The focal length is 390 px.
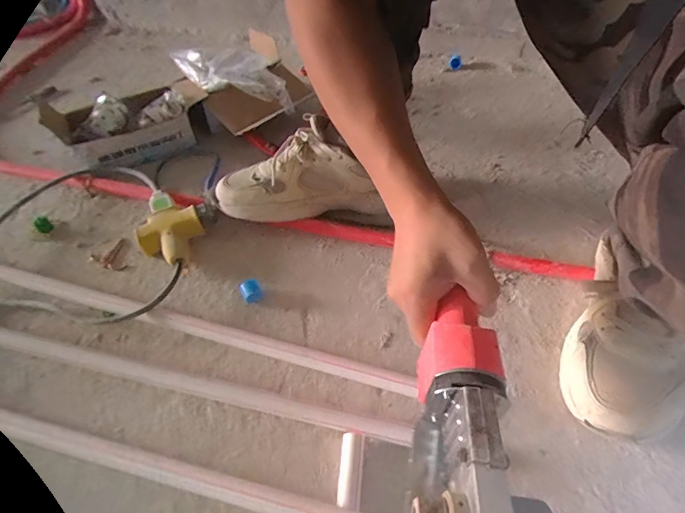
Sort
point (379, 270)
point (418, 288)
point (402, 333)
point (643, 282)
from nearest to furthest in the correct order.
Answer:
point (643, 282) → point (418, 288) → point (402, 333) → point (379, 270)

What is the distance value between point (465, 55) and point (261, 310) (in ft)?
2.37

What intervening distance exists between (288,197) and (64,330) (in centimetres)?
31.8

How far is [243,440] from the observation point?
39.4 cm

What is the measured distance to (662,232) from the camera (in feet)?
0.52

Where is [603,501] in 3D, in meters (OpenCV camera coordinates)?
(0.234, 0.220, 0.353)

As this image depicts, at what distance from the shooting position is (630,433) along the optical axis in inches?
14.07

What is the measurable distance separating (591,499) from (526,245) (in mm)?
300

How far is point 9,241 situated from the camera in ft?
1.86

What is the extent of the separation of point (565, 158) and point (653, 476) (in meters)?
0.48

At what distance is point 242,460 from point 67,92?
0.89 m

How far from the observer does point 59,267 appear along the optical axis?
545 millimetres

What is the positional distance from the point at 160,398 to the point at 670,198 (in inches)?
18.06

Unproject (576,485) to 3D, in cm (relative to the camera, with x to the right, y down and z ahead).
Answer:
(21.6, 21.1, 36.4)

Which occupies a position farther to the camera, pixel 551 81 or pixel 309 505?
pixel 551 81

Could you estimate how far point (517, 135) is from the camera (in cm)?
70.7

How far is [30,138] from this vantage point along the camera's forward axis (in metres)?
0.69

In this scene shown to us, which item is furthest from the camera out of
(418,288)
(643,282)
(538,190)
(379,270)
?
(538,190)

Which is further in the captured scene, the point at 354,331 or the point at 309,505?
the point at 354,331

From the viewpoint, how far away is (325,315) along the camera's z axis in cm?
48.6

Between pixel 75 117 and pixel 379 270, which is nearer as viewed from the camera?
pixel 379 270

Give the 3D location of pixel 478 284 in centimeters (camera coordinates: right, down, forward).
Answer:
(10.9, 2.2, 31.7)

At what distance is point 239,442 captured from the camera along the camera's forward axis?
0.39 meters
